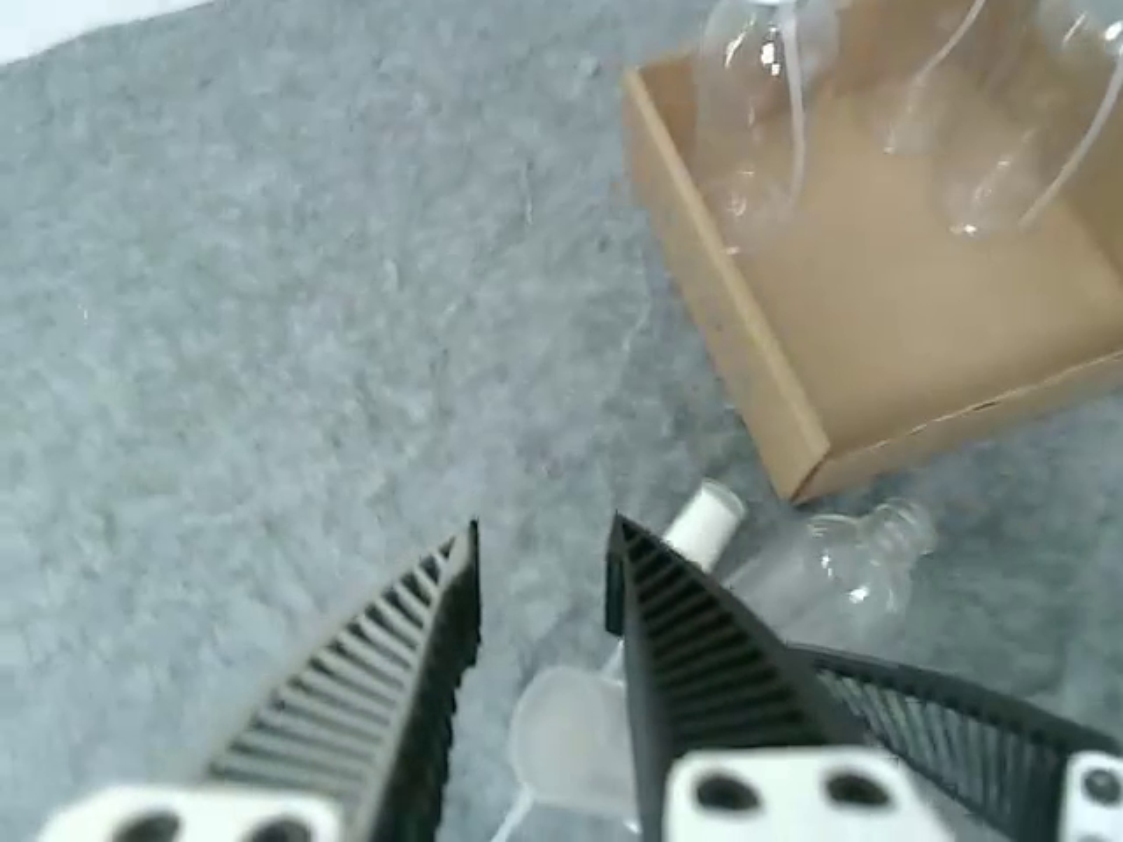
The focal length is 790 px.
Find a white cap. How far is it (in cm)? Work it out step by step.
Pixel: (706, 516)
Edges: (685, 506), (729, 539)
Size in the image = √((729 − 685)² + (539 − 506)²) = 55 px
Actual size ≈ 1.8 cm
Depth = focal length × actual size ÷ size in the image = 790 × 1.8 ÷ 55 = 25.9 cm
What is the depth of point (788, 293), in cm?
31.5
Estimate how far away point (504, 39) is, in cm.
35.7
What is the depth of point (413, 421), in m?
0.301
